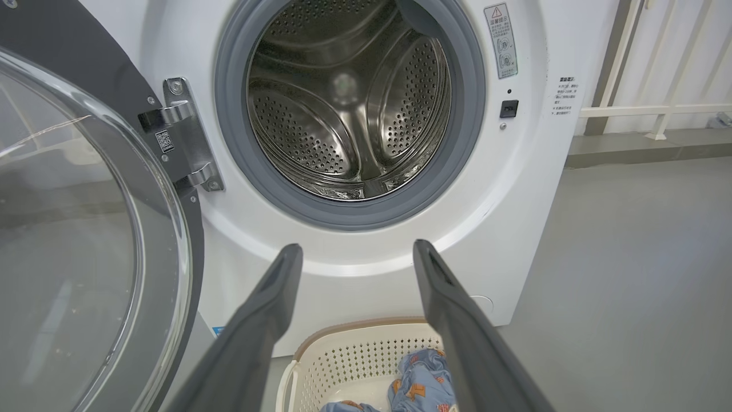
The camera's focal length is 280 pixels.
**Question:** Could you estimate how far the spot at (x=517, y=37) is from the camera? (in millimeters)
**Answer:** Maybe 309 millimeters.

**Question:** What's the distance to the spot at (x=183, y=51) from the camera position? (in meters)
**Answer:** Approximately 0.276 meters.

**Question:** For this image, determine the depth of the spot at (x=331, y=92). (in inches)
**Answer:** The spot at (x=331, y=92) sits about 24.0 inches away.

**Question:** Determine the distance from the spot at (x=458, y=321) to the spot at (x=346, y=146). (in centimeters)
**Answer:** Estimated: 61.5 centimeters.

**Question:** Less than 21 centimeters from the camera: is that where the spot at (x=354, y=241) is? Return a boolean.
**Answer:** false

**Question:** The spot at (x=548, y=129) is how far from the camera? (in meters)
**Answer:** It's 0.351 meters away.

